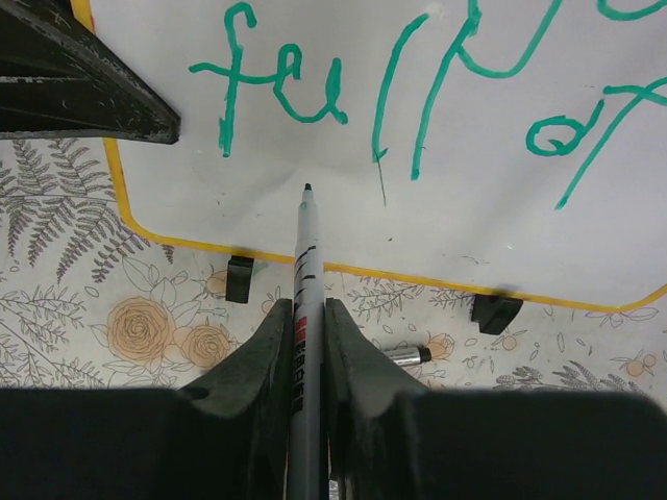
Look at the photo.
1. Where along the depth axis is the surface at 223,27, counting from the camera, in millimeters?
That's 155 mm.
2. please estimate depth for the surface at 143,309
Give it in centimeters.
Roughly 26.5 cm from the viewpoint.
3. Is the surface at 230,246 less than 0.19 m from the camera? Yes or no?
No
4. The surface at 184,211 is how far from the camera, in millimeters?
Depth: 232 mm.
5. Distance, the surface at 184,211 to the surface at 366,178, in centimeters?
About 9.6 cm.
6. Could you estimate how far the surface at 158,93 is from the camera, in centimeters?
Around 17.5 cm.
